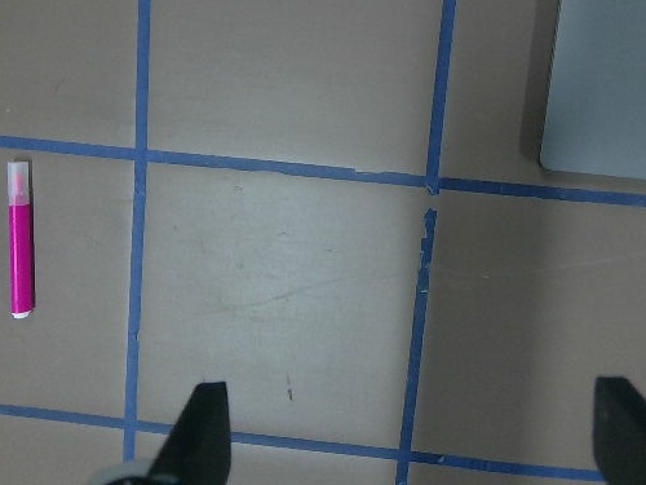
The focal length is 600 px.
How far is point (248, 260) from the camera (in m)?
0.50
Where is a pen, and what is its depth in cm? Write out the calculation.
Pixel: (22, 239)
Edge pixels: (18, 160), (23, 317)
Span in the image = sqrt((23 - 18)^2 + (317 - 160)^2) = 157 px
True span ≈ 13.4 cm
Distance from the camera = focal length * true span / span in the image = 600 * 13.4 / 157 = 51.2 cm
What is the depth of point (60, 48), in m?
0.49
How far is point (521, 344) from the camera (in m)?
0.50
